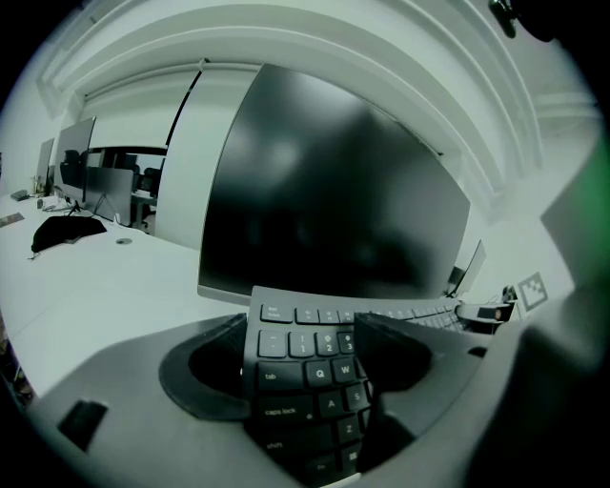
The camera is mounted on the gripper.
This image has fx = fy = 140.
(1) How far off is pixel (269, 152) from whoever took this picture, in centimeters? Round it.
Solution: ~14 centimeters
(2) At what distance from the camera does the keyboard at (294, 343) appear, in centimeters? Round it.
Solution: ~8 centimeters
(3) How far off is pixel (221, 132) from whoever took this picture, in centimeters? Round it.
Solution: ~38 centimeters
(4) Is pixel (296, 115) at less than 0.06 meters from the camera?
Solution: no
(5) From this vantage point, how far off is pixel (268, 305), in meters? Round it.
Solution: ~0.09 meters
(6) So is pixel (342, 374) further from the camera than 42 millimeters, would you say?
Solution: yes
